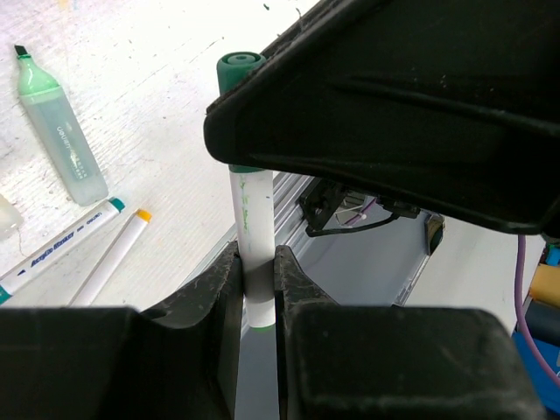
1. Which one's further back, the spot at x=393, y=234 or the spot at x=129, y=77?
Seen from the camera, of the spot at x=393, y=234 and the spot at x=129, y=77 the further one is the spot at x=393, y=234.
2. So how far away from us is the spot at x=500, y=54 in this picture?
Along the camera's viewing axis, the spot at x=500, y=54 is 6.2 cm out.
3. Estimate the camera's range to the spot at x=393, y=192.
In this image, the depth of the spot at x=393, y=192 is roughly 8.2 cm.
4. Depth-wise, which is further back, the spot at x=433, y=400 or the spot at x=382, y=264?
As for the spot at x=433, y=400 and the spot at x=382, y=264, the farther away is the spot at x=382, y=264.
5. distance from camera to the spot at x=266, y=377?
The camera's distance to the spot at x=266, y=377 comes out to 49.4 cm.
